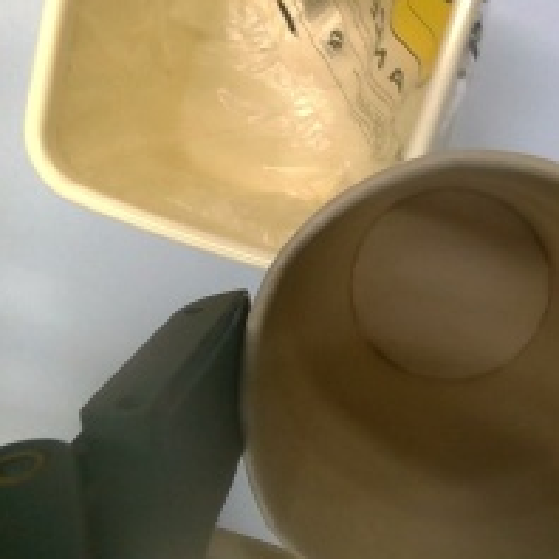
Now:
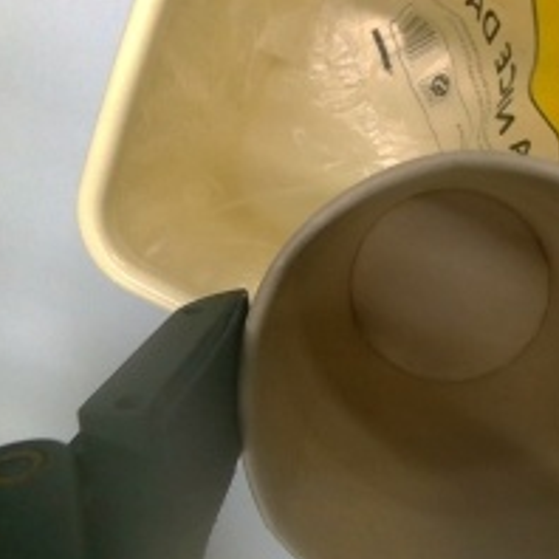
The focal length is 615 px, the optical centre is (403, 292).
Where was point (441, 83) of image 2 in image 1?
[337, 37]
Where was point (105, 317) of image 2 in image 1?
[81, 272]
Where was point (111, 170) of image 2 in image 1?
[48, 109]
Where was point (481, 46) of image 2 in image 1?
out of view
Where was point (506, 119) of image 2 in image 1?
[381, 54]
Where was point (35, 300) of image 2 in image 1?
[21, 264]
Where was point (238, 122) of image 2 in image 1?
[170, 88]
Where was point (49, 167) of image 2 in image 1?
[21, 147]
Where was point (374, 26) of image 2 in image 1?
out of view
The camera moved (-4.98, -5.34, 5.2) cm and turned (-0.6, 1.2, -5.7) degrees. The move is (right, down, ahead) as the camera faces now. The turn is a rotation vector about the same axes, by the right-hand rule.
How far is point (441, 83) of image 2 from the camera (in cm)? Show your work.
Same point in image 1: (337, 37)
Lens distortion: small
With the camera's turn undone = (337, 37) rotated by (0.6, -1.2, 5.7) degrees = (350, 23)
Disparity in x = 350 - 441 = -91 px
Pixels from centre = 350 - 403 = -53 px
Depth = (focal length · move right - pixels from centre · move ahead) / disparity = (615 · (-4.98) - (-53) · 5.2) / (-91) = (-3062.7 - (-275.6)) / (-91) = -2787.1 / (-91) = 30.6 cm
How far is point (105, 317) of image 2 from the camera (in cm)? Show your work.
Same point in image 1: (81, 272)
Lens distortion: small
With the camera's turn undone = (81, 272) rotated by (0.6, -1.2, 5.7) degrees = (68, 232)
Disparity in y = 232 - 317 = -85 px
Pixels from centre = 232 - 292 = -60 px
Depth = (focal length · move down - pixels from centre · move ahead) / disparity = (615 · (-5.34) - (-60) · 5.2) / (-85) = (-3284.1 - (-312)) / (-85) = -2972.1 / (-85) = 35.0 cm
